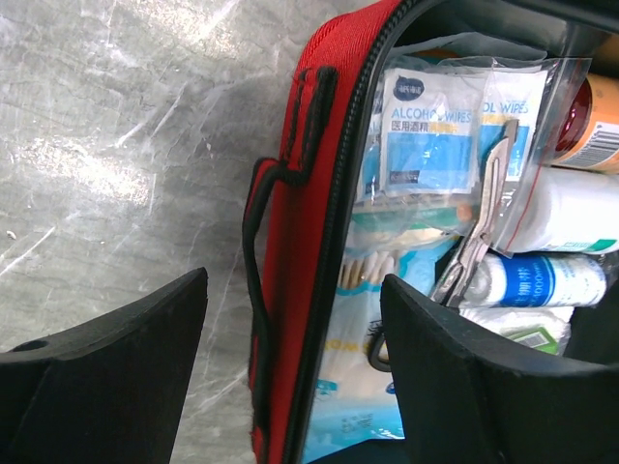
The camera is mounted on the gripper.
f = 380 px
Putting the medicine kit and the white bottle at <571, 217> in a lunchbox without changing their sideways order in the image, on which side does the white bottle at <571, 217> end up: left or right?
right
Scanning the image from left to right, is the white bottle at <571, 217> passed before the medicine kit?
no
